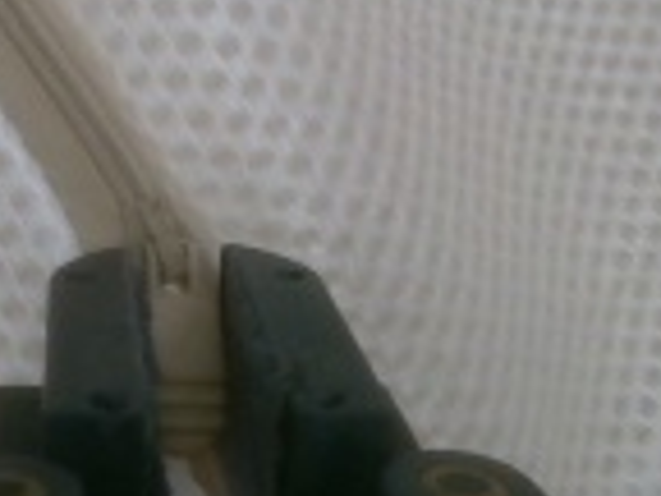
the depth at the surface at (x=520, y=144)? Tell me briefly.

15.4 centimetres.

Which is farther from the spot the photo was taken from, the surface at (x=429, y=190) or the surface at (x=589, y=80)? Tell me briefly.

The surface at (x=589, y=80), it's more distant.

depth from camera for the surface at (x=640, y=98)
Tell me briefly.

It's 16.2 centimetres away.

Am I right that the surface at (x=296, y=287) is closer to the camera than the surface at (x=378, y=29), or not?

Yes.

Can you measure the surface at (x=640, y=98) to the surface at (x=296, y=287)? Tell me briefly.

About 8.8 centimetres.

